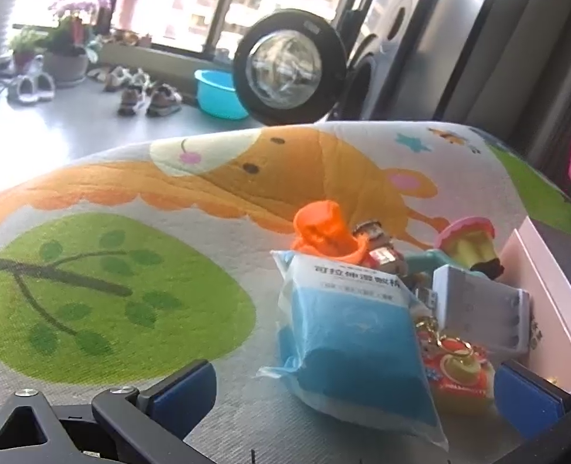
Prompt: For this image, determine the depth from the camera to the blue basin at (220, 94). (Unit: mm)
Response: 2027 mm

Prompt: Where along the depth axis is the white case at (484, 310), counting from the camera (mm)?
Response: 265 mm

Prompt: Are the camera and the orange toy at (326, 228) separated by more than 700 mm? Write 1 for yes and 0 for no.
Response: 0

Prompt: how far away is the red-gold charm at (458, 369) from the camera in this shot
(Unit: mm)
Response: 212 mm

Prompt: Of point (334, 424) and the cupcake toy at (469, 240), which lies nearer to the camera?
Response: point (334, 424)

